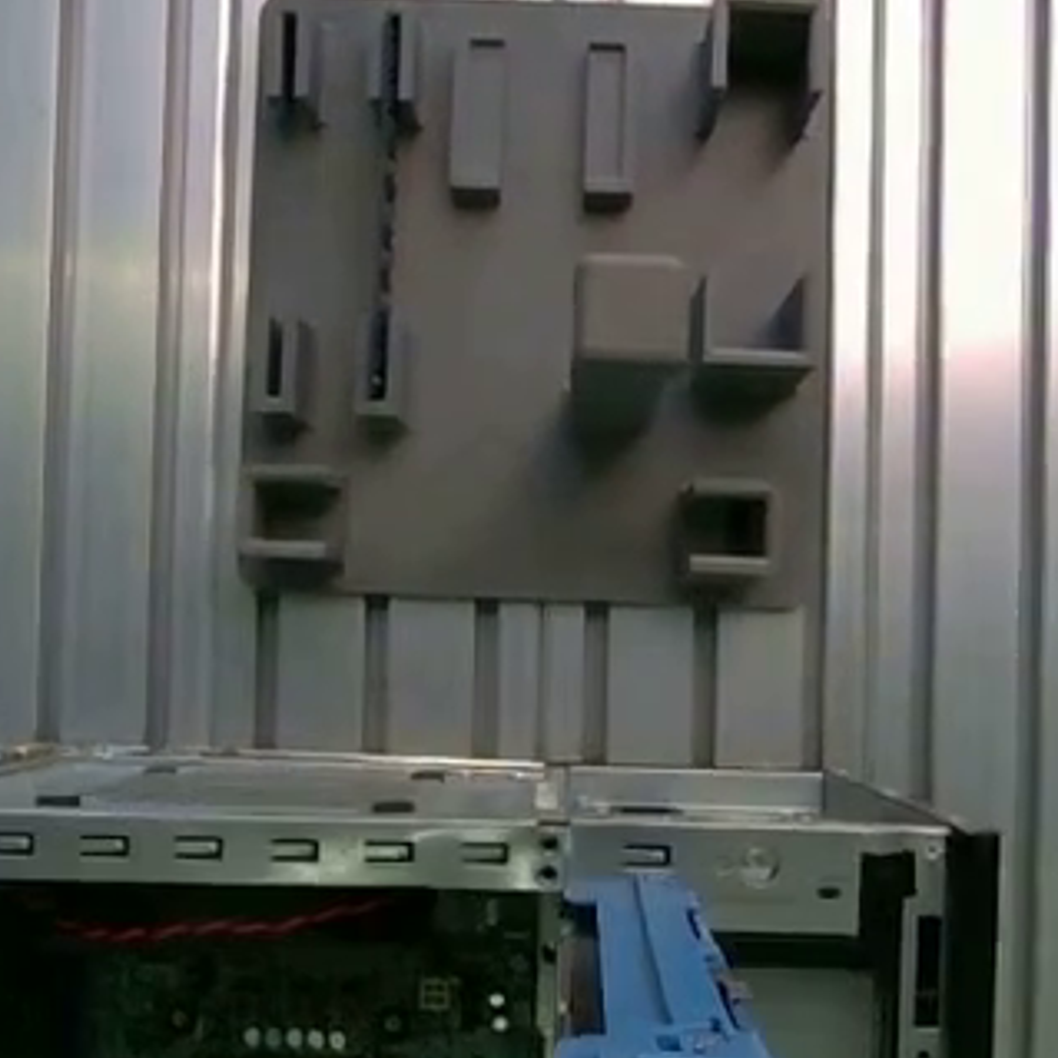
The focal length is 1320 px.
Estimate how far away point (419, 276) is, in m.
0.466
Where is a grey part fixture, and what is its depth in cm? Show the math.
Position in the image: (538, 283)
Edges: (531, 598), (542, 4)
Apparent span = √((542 - 531)² + (598 - 4)²) = 594 px
Actual span ≈ 21.3 cm
Depth = focal length · actual span / apparent span = 1320 · 21.3 / 594 = 47.3 cm
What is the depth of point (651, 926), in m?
0.206
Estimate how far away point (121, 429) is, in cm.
47.4
